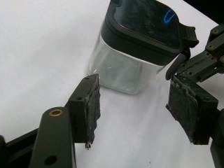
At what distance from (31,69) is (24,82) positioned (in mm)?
17

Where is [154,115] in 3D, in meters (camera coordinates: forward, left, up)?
(0.191, -0.054, -0.040)

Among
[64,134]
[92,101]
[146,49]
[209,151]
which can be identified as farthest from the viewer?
[209,151]

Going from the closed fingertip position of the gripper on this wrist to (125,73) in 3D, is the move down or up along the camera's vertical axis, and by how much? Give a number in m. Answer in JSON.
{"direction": "up", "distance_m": 0.019}

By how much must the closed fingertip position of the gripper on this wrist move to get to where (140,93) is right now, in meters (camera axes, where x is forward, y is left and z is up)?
(0.088, -0.022, -0.005)

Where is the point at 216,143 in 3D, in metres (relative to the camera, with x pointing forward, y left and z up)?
(0.067, -0.048, -0.027)

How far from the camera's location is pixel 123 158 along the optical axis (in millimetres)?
153

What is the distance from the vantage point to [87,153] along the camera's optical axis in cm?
14.5

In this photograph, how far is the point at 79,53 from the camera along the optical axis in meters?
0.202

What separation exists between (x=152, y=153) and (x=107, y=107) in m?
0.071

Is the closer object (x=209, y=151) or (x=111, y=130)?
(x=111, y=130)

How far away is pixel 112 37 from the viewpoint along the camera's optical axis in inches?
5.25

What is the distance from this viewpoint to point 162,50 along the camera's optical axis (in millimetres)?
128

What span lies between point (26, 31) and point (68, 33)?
50 millimetres

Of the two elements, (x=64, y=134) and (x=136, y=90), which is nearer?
(x=64, y=134)

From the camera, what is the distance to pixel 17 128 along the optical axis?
137 millimetres

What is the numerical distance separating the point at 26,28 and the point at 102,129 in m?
0.155

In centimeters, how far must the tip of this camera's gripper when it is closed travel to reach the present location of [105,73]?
6.8

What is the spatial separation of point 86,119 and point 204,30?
0.408 meters

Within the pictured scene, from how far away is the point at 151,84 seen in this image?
216 mm

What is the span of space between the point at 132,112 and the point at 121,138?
3.5 cm

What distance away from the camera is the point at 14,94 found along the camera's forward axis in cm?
15.1

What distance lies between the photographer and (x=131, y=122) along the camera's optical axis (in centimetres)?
17.6

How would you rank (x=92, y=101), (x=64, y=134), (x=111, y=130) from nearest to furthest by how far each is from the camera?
(x=64, y=134)
(x=92, y=101)
(x=111, y=130)

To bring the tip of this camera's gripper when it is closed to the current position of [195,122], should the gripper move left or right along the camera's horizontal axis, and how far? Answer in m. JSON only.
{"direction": "right", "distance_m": 0.026}

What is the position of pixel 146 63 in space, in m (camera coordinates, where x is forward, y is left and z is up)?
(0.146, -0.034, 0.020)
